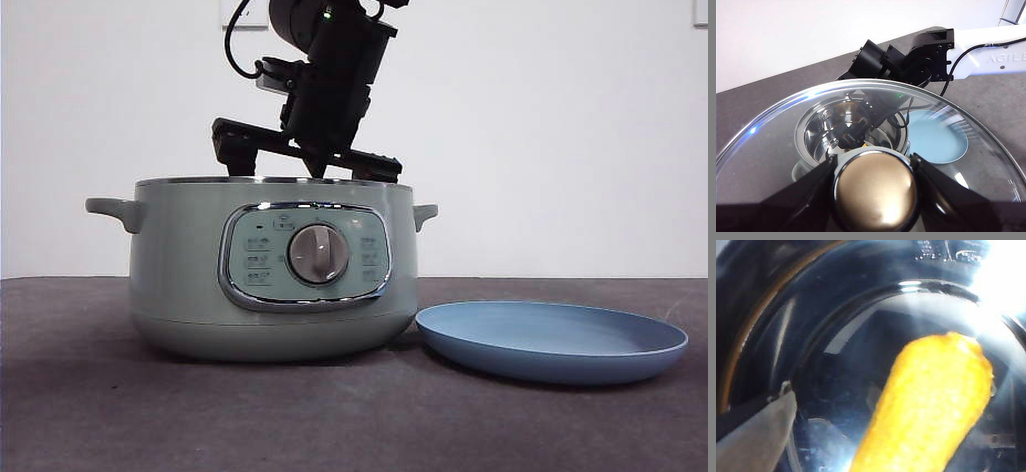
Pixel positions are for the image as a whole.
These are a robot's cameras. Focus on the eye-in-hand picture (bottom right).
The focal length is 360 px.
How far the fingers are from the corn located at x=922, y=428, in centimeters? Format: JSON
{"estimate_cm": 1.4}
